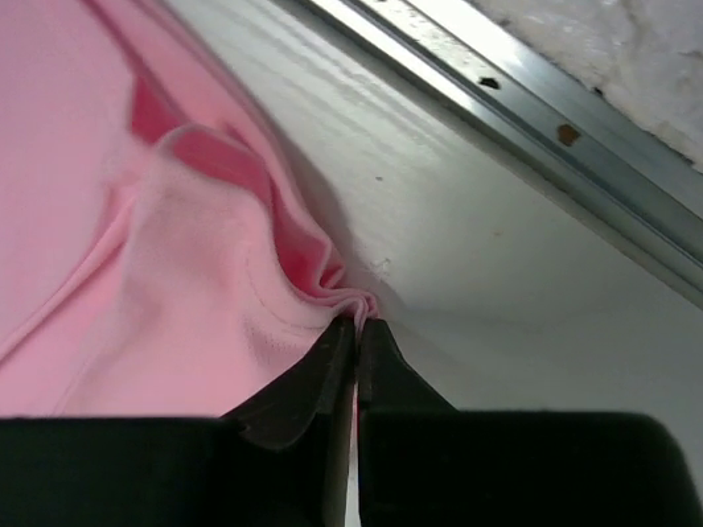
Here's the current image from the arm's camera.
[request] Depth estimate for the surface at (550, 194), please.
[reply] 128 millimeters
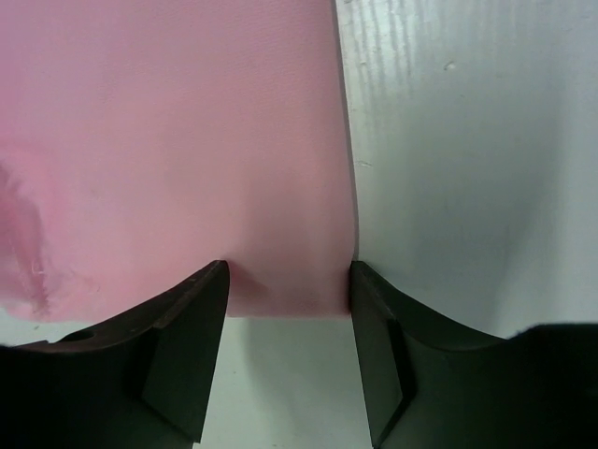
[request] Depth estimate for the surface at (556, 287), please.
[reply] 129 millimeters
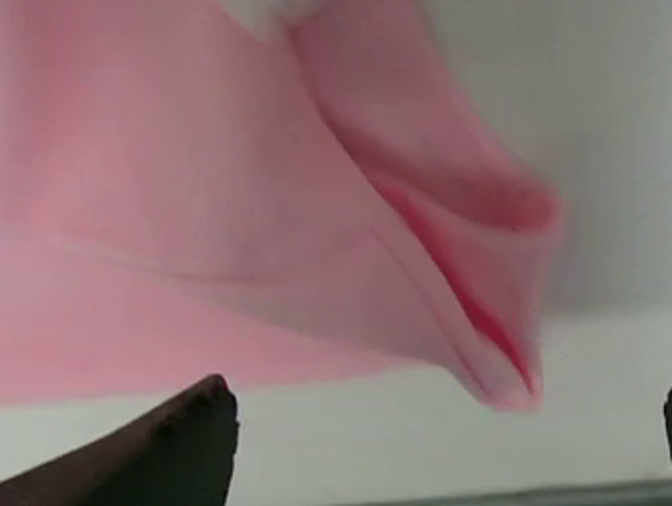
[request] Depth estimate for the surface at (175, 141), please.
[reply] 196 millimeters
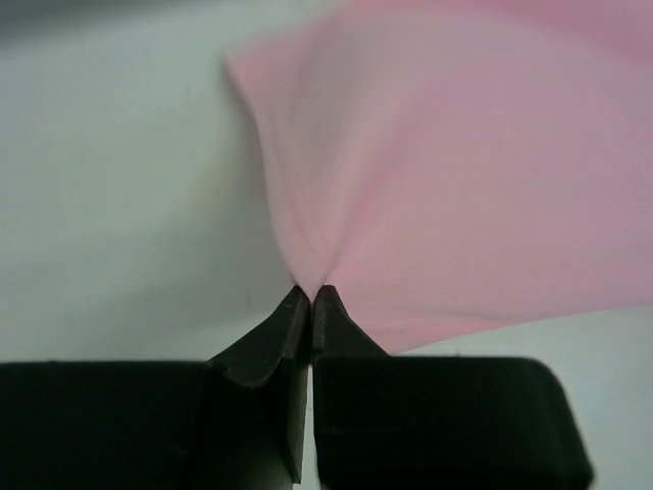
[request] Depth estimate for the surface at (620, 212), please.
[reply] 326 millimeters
